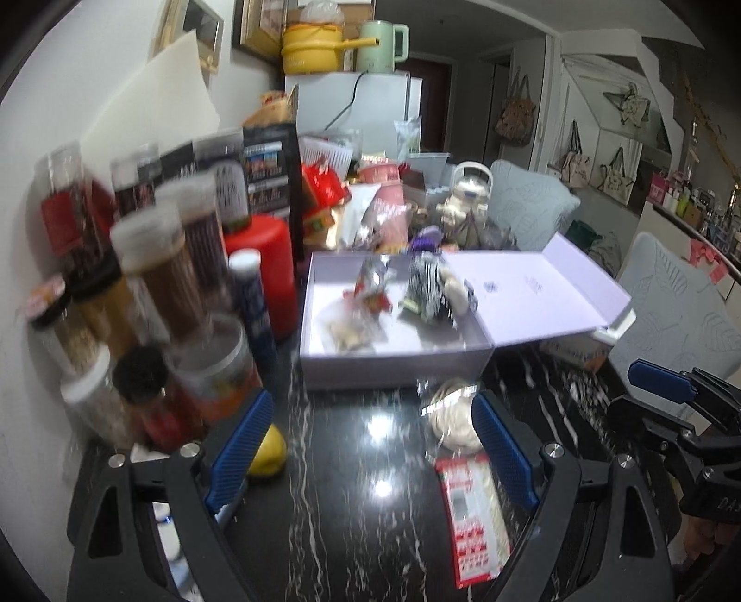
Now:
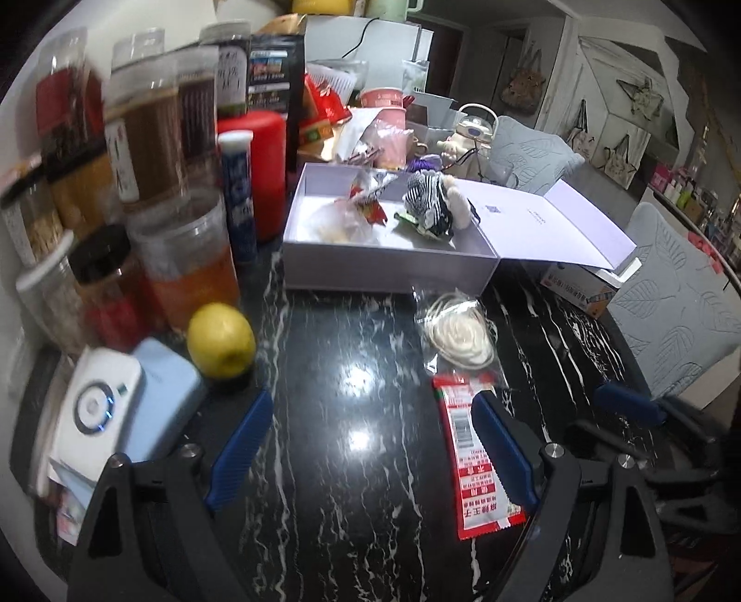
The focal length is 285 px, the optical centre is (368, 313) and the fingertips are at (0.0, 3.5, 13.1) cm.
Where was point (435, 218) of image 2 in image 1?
[435, 310]
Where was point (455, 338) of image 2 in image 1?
[454, 427]
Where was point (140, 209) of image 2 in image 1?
[172, 344]
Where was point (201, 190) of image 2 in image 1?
[221, 315]
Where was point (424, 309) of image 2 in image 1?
[428, 398]
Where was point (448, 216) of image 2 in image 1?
[447, 303]
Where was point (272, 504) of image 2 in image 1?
[308, 567]
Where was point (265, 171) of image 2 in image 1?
[276, 280]
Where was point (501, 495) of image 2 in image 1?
[493, 550]
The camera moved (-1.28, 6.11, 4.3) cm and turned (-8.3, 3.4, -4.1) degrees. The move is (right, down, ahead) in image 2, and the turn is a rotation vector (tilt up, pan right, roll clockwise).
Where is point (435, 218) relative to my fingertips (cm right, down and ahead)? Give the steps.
Same point in image 1: (435, 310)
Lens distortion: too large to triangulate
Depth ≈ 32.1 cm
Right of the camera ≈ 8.0 cm
Down from the camera ≈ -11.3 cm
From the fingertips = (right, down, depth) - fingertips = (8.0, -11.3, 32.1) - (0.0, 3.5, 13.1) = (8.0, -14.8, 19.0) cm
Is that point where the fingertips would close? no
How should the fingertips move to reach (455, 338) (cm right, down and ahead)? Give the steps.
Same point in image 1: (454, 427)
Lens distortion: too large to triangulate
Depth ≈ 24.8 cm
Right of the camera ≈ 7.8 cm
Down from the camera ≈ 2.3 cm
From the fingertips = (right, down, depth) - fingertips = (7.8, 2.3, 24.8) - (0.0, 3.5, 13.1) = (7.8, -1.2, 11.7) cm
Is that point where the fingertips would close? no
